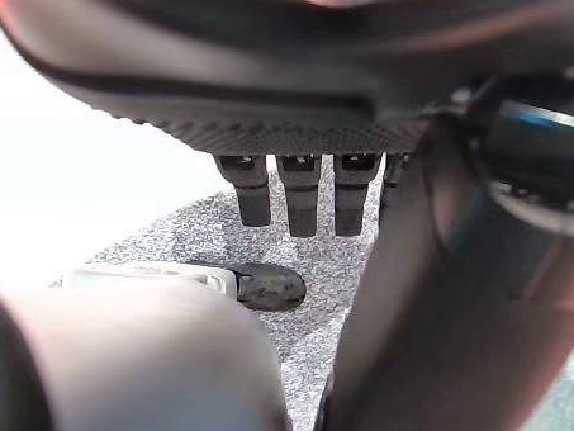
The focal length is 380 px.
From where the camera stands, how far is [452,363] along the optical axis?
65 mm

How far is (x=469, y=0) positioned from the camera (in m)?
0.047

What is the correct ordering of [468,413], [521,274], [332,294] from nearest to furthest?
[521,274], [468,413], [332,294]

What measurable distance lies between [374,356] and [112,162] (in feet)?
1.955

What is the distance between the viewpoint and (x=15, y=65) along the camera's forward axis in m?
0.604

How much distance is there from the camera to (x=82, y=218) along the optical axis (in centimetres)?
59.6

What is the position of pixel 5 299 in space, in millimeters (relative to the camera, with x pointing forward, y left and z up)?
(64, 46, -14)

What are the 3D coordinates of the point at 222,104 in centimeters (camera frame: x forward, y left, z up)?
(6.8, 1.1, 1.9)

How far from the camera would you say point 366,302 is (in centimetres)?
8.3

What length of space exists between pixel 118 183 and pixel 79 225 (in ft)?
0.282

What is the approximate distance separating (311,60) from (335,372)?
77mm

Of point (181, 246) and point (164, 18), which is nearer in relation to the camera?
point (164, 18)

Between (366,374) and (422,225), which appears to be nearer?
(422,225)

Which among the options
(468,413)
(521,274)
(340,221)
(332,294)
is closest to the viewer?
(521,274)

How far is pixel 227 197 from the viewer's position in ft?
1.972

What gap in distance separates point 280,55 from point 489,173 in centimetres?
3.4

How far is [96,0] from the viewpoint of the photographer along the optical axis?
0.053 metres

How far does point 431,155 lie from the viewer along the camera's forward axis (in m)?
0.063

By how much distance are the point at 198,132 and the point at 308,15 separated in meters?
0.037

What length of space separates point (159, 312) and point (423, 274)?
0.047m

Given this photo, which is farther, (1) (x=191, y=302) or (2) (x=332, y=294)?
(2) (x=332, y=294)

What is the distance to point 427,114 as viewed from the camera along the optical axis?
6.5 centimetres

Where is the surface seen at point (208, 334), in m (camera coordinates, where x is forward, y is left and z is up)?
(0.068, 0.014, -0.022)
